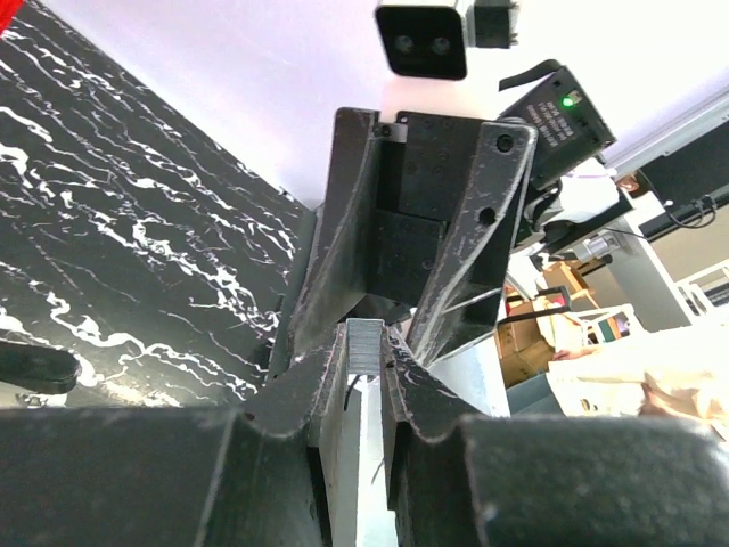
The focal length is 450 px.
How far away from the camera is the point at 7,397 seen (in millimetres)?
342

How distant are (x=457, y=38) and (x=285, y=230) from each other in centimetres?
56.2

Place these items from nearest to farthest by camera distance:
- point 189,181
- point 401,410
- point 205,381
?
point 401,410, point 205,381, point 189,181

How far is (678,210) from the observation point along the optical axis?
88.2 cm

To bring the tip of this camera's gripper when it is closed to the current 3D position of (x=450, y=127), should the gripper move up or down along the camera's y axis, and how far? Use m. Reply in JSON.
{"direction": "up", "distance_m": 0.092}

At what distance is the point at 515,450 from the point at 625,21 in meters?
0.809

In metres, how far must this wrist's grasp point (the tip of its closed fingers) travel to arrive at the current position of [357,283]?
0.087

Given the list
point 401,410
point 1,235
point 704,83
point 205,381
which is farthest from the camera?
point 704,83

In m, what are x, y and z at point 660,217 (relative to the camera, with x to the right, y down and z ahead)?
(0.620, -0.128, 0.927)

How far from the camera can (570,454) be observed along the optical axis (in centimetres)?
3.2

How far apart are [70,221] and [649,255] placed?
3.307 ft

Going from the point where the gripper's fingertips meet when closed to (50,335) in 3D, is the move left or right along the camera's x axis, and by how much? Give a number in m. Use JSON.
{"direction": "left", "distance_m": 0.278}

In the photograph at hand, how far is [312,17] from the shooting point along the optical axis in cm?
64.0

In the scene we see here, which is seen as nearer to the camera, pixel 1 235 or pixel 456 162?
pixel 456 162

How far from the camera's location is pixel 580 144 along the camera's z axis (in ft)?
0.841

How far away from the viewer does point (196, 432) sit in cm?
3.5

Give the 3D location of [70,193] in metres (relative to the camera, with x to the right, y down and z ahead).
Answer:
(-0.319, -0.091, 0.474)

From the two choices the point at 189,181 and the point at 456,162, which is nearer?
the point at 456,162

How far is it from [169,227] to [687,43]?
2.632ft

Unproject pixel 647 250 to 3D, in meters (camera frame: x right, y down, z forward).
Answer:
(0.588, -0.057, 0.919)

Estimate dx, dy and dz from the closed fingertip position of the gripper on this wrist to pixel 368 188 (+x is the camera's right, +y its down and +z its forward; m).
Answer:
(0.003, -0.063, 0.071)

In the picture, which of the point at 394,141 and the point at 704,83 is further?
the point at 704,83

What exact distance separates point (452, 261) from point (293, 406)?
12.2 centimetres

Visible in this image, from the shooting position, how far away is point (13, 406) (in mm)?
340

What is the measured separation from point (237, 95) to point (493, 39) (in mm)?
609

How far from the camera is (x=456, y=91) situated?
8.61 inches

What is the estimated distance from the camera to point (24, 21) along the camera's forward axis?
0.546 m
